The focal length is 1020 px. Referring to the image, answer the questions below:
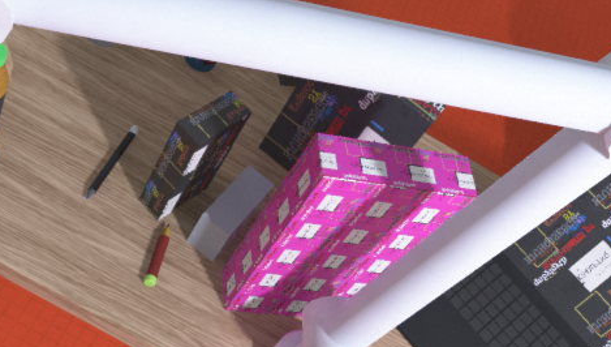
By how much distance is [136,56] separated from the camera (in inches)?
54.46

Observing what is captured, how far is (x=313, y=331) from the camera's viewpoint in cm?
111.2

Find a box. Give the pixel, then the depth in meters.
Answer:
(341,222), 1.074 meters

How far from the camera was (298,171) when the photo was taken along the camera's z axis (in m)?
1.056

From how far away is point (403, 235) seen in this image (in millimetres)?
1112

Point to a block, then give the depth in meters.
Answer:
[229, 213], 1.217 meters

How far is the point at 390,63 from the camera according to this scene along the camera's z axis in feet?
2.386

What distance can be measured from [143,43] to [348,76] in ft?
0.481

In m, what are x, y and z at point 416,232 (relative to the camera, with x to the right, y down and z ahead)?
(0.121, 0.065, 1.110)

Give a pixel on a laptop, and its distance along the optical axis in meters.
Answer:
[572, 326], 1.393 meters

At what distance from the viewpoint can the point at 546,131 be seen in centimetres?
277.1

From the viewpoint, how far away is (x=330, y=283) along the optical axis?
118.8 centimetres

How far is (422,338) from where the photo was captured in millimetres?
1294

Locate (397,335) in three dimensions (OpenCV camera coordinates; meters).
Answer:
(0.118, 0.207, 1.296)
